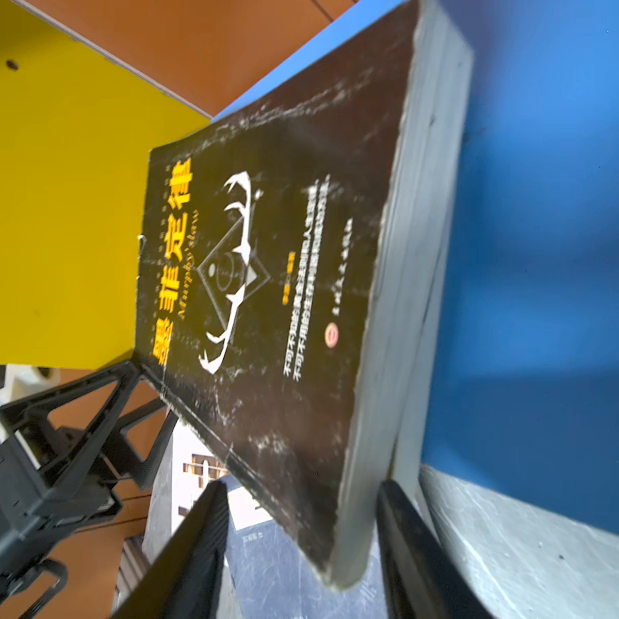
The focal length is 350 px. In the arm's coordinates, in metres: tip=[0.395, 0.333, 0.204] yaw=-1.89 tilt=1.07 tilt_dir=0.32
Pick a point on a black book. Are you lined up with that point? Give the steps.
Black book: at (296, 209)
Going straight down, the gripper lands at: (314, 494)
Offset right in the image ≈ 0.000 m
Offset up in the image ≈ 0.083 m
Image right, in the arm's axes = (cos(yaw), sin(yaw)) = (cos(-1.89), sin(-1.89)) = (-0.314, -0.949)
Image up, in the arm's axes = (-sin(yaw), cos(yaw)) = (0.949, -0.314)
Move = offset right × image right + offset up × image up = 0.000 × (-0.314, -0.949) + 0.083 × (0.949, -0.314) = (0.079, -0.026) m
Goal = tip + move = (0.395, 0.333) + (0.079, -0.026) = (0.474, 0.307) m
Distance to move = √(0.079² + (-0.026)²) = 0.083 m
Lined up (within 0.02 m)? 0.083 ≥ 0.02, so no
